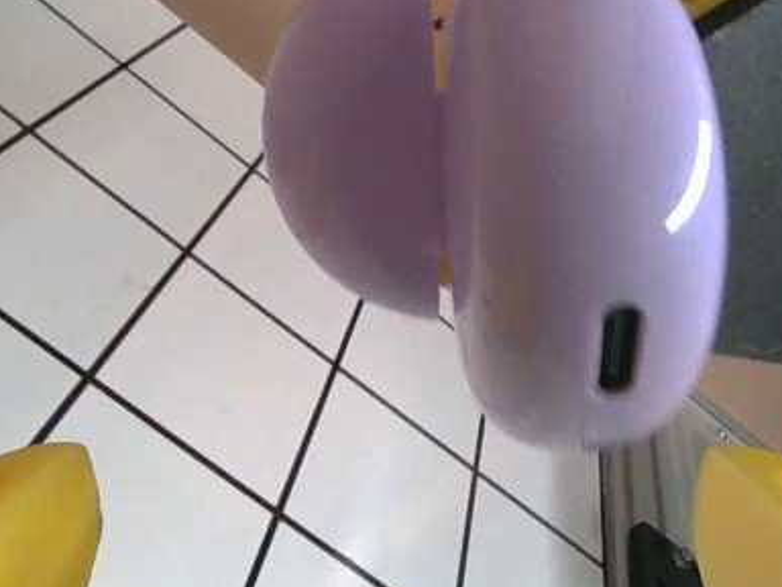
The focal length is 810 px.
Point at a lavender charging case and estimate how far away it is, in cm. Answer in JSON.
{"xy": [559, 174], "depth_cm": 5.9}
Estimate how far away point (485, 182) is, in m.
0.06
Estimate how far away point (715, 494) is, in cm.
8.7
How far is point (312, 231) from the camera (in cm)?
8.1
